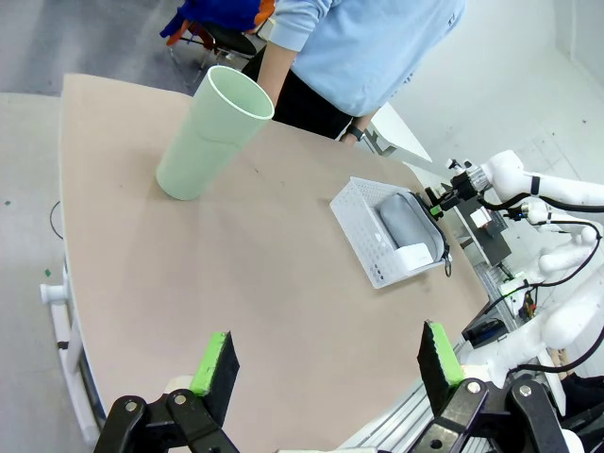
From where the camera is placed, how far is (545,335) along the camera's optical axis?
751mm

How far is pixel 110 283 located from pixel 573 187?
1122 mm

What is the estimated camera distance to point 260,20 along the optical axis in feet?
7.61

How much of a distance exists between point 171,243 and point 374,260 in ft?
1.19

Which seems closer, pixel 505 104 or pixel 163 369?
pixel 163 369

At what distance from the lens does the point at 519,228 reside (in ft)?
9.86

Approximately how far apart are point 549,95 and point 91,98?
396.2 cm

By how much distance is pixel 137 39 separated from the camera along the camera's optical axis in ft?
6.55

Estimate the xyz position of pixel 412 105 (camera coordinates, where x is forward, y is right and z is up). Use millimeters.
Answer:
(2868, 1006, 1154)

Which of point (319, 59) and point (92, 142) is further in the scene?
point (319, 59)

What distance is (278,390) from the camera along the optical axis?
1.182 feet

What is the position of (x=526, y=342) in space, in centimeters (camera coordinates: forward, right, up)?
(80.6, 64.7, -31.9)

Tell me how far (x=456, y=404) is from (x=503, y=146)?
3.78 meters

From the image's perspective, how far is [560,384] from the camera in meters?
1.46

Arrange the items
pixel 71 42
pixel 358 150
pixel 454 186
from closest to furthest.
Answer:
pixel 358 150, pixel 454 186, pixel 71 42

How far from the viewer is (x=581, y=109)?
2.53 m

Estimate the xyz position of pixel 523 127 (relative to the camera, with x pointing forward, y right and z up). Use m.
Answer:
(2.956, 2.318, 1.091)

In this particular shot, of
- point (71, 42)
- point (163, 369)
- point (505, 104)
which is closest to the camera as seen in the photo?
point (163, 369)

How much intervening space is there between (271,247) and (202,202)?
0.384 feet

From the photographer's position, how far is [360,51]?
0.72 metres

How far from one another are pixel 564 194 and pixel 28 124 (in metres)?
2.07

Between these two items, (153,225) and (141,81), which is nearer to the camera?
(153,225)

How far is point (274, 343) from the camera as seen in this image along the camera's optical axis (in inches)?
15.59
